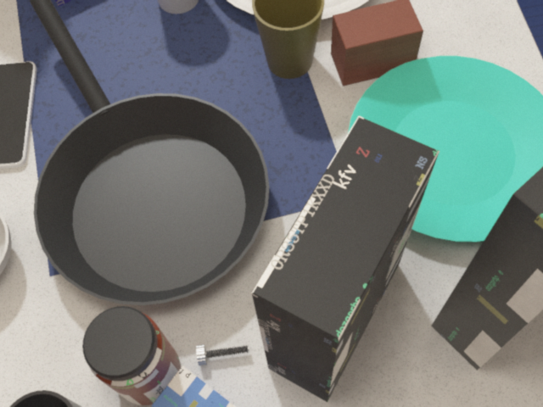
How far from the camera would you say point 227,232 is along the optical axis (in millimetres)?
693

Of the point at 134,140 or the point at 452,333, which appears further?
the point at 134,140

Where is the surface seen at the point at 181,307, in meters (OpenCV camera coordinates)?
(-0.090, 0.104, 0.665)

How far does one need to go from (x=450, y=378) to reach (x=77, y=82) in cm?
49.5

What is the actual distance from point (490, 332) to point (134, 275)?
34.6cm

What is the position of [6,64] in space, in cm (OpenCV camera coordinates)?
(-32.1, -16.9, 80.0)

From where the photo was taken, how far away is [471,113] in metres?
0.745

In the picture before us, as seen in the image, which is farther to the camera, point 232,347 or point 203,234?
point 203,234

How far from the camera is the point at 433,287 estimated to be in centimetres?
66.2

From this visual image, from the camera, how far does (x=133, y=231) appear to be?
69.9 cm

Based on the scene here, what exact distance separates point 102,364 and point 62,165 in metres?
0.263

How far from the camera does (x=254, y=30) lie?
0.815 metres

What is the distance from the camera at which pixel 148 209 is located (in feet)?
2.326

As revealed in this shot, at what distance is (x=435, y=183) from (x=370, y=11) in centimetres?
20.2

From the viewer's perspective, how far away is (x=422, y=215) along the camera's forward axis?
0.682 meters

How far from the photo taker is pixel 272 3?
0.744 m

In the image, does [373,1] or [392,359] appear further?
[373,1]
